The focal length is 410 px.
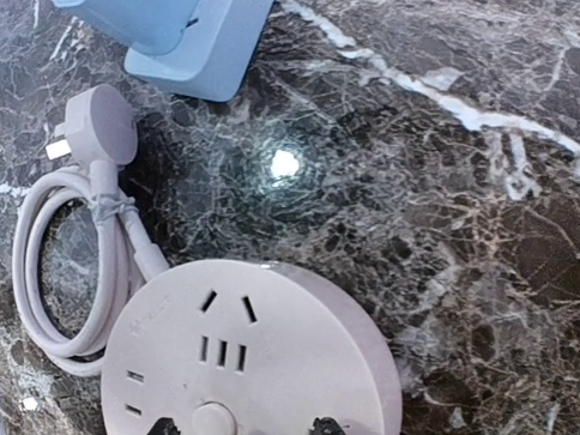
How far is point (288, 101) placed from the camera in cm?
14.8

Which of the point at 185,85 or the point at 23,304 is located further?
the point at 23,304

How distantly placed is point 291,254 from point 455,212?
0.06m

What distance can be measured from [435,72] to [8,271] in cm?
25.0

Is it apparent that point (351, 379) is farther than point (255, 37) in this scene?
No

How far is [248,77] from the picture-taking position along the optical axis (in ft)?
0.51

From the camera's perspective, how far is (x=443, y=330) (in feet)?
0.38

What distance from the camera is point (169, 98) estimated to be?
0.564ft

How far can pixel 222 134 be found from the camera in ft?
0.52

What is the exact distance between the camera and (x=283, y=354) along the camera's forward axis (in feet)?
0.34

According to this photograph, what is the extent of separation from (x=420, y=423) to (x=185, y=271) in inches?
3.46

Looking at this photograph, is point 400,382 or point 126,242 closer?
point 400,382

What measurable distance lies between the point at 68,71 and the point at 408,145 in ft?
0.65

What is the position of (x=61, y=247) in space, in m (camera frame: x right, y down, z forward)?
(-0.118, 0.015, 0.189)

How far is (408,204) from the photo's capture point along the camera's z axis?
0.13m

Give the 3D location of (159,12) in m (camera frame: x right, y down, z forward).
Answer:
(-0.043, -0.071, 0.125)

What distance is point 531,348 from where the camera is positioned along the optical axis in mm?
105

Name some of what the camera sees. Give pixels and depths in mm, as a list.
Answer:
- round white power strip (258, 346): 108 mm
- light-blue power strip (175, 0): 128 mm
- white plug (90, 125): 142 mm
